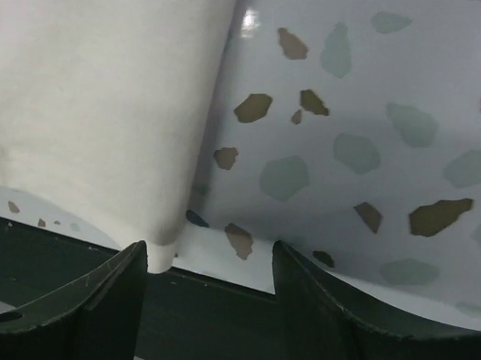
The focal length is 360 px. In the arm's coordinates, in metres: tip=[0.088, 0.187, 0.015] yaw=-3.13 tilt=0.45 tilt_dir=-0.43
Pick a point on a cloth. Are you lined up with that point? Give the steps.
Cloth: at (62, 91)
Spot straight below the gripper: (220, 231)
Offset right in the picture ≈ -0.063 m
Offset up in the picture ≈ 0.055 m
Picture right, in the arm's axes = (cos(yaw), sin(yaw)) = (cos(-3.13), sin(-3.13)) = (-1.000, -0.012)
Picture up, in the arm's axes = (-sin(yaw), cos(yaw)) = (0.012, -1.000)
Move = offset right · picture right + offset up · picture up = -0.063 · (-1.000, -0.012) + 0.055 · (0.012, -1.000) = (0.064, -0.054) m
New position = tip + move = (0.088, 0.187) + (0.064, -0.054) = (0.152, 0.133) m
Distance to move = √(0.064² + (-0.054)²) = 0.084 m
Lined up (within 0.02 m)? 0.084 ≥ 0.02, so no
